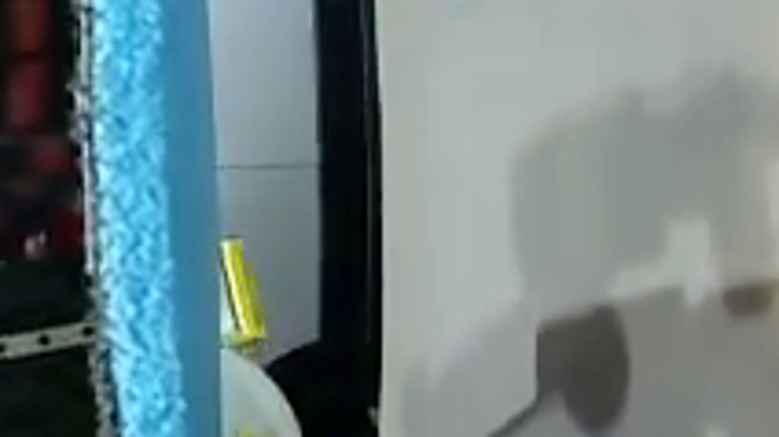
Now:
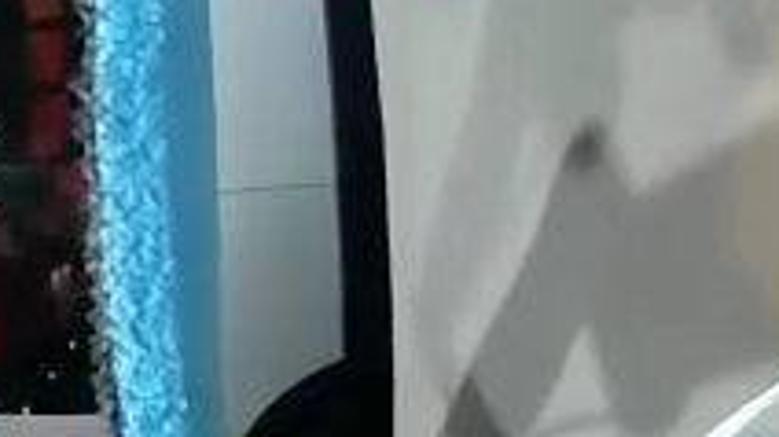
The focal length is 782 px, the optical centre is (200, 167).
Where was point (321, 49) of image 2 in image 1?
[308, 26]
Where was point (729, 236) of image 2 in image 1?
[735, 260]
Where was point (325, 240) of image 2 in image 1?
[304, 220]
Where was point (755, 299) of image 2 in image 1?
[757, 321]
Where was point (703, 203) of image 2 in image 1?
[712, 226]
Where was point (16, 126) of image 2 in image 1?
out of view
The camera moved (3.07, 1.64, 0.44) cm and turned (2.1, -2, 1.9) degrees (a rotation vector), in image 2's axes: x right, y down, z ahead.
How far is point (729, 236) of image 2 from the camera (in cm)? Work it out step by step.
In image 1: (735, 260)
Lens distortion: too large to triangulate
Depth by eye ≈ 30.8 cm
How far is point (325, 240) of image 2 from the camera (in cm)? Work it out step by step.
In image 1: (304, 220)
Lens distortion: small
With the camera's turn undone = (304, 220) rotated by (-2.1, 2, -1.9) degrees = (334, 245)
Disparity in x = 334 - 325 = 9 px, too small to triangulate
Depth by eye ≈ 264.7 cm
